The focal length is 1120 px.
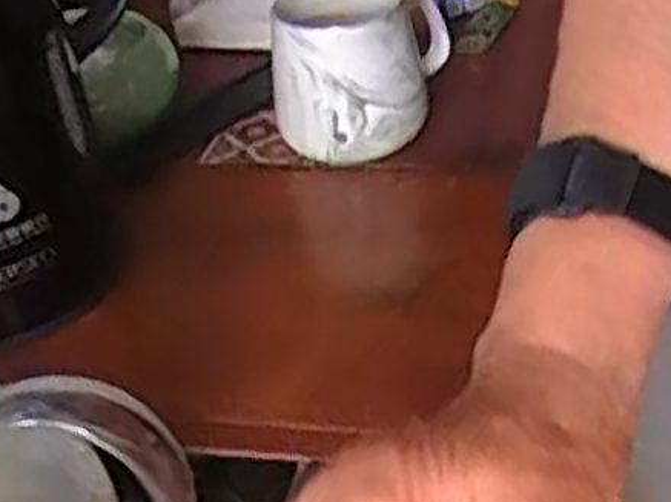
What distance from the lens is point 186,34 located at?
2.789 feet

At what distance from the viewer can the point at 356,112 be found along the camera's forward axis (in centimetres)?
66.2

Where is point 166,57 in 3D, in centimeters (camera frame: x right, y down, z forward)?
(-11.5, -13.1, 76.4)

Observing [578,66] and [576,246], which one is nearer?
[576,246]

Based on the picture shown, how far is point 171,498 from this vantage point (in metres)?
0.338

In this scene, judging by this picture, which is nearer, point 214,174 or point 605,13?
point 605,13

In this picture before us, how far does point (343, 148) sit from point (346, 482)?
0.419 metres

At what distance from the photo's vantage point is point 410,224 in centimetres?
68.2

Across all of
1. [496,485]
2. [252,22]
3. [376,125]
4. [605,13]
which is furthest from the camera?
[252,22]

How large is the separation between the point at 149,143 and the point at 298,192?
9.7 centimetres

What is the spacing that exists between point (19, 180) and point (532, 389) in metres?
0.370

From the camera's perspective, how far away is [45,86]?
1.907 ft

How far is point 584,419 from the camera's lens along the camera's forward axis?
0.285 metres

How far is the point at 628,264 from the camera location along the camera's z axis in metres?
0.315

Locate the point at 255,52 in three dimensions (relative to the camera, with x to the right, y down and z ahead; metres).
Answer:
(-0.060, -0.148, 0.838)

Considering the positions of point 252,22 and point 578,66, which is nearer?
point 578,66

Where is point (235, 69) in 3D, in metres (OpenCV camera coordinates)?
(-0.073, -0.132, 0.816)

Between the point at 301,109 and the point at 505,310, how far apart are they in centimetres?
36.3

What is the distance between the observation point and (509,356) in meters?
0.307

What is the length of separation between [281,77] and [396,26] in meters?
0.076

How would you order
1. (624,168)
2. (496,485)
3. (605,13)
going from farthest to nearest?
(605,13), (624,168), (496,485)

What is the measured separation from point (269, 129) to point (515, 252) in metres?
0.414

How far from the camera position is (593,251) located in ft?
1.030
